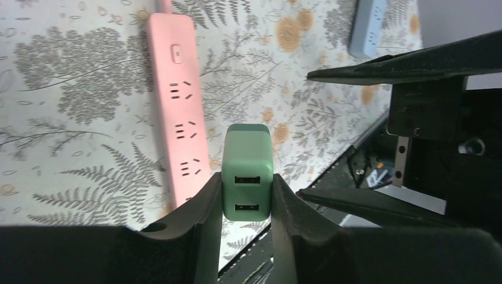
A box must be placed so both the blue power strip located at (366, 29) and the pink power strip located at (171, 31) are to its right in the image. Which one should it sit just beside, the pink power strip located at (171, 31) or the blue power strip located at (366, 29)?

the pink power strip

Which of the switch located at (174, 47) or the blue power strip located at (366, 29) could the wrist camera touch with a shorter straight move?

the switch

Right or left: which direction should I push the pink power strip located at (171, 31) to widen its gap from the photo's centre line?

left

First claim: the pink power strip located at (171, 31) is nearer the camera than the plug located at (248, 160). Second claim: the plug is nearer the camera than the pink power strip located at (171, 31). Which is false, the first claim or the second claim?

the first claim

If the plug tows the blue power strip located at (366, 29) behind it, which way is the pair heading in the image, left or right?

left

To keep a napkin apart from the switch, which side of the photo, right or left, should it be placed on?

right

